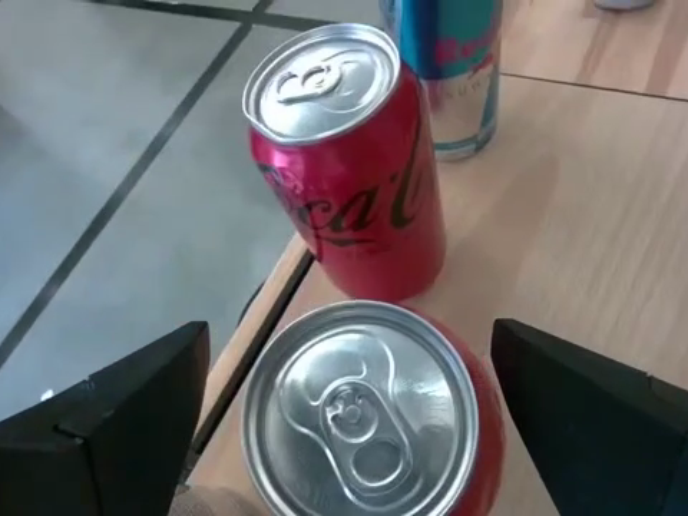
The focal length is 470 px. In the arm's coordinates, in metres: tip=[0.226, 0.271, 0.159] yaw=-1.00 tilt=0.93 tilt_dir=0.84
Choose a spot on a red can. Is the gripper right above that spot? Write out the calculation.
Red can: pixel (361, 429)
Where the gripper would land: (355, 343)
Offset right in the image: about 0.005 m
Offset up in the image: about -0.023 m
Image right, in the arm's axes = (cos(yaw), sin(yaw)) = (cos(-1.00), sin(-1.00)) = (0.540, -0.841)
Image up, in the arm's axes = (-sin(yaw), cos(yaw)) = (0.841, 0.540)
Move = offset right * image right + offset up * image up = 0.005 * (0.540, -0.841) + (-0.023) * (0.841, 0.540) = (-0.017, -0.017) m
Target = tip + move = (0.226, 0.271) + (-0.017, -0.017) = (0.209, 0.254) m
Distance to move = sqrt((-0.017)^2 + (-0.017)^2) = 0.024 m
Lined up (within 0.02 m)? 0.024 >= 0.02, so no
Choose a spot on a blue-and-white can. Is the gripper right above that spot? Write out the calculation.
Blue-and-white can: pixel (450, 72)
Where the gripper would land: (355, 343)
Offset right in the image: about 0.038 m
Offset up in the image: about 0.142 m
Image right, in the arm's axes = (cos(yaw), sin(yaw)) = (cos(-1.00), sin(-1.00)) = (0.540, -0.841)
Image up, in the arm's axes = (-sin(yaw), cos(yaw)) = (0.841, 0.540)
Move = offset right * image right + offset up * image up = 0.038 * (0.540, -0.841) + 0.142 * (0.841, 0.540) = (0.140, 0.045) m
Target = tip + move = (0.226, 0.271) + (0.140, 0.045) = (0.366, 0.316) m
Distance to move = sqrt(0.140^2 + 0.045^2) = 0.147 m
Lined up (within 0.02 m)? 0.147 >= 0.02, so no
